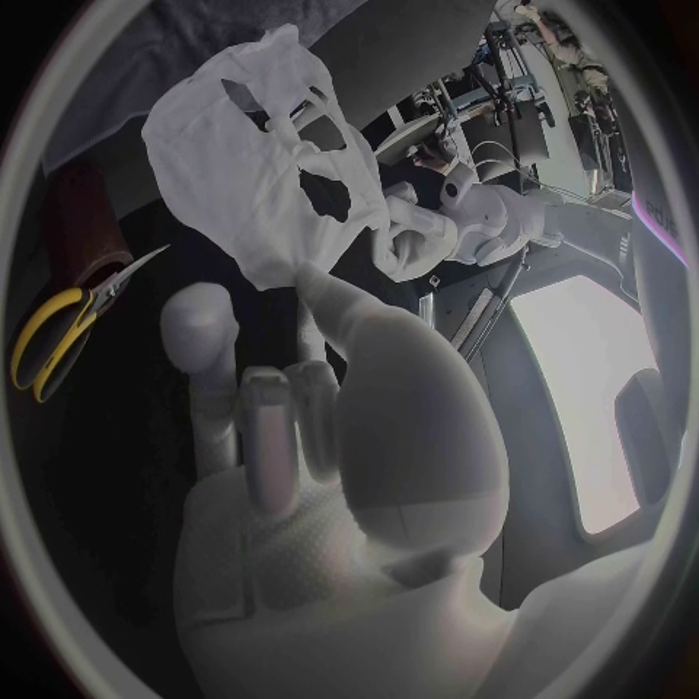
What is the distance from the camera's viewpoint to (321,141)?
1.410 ft

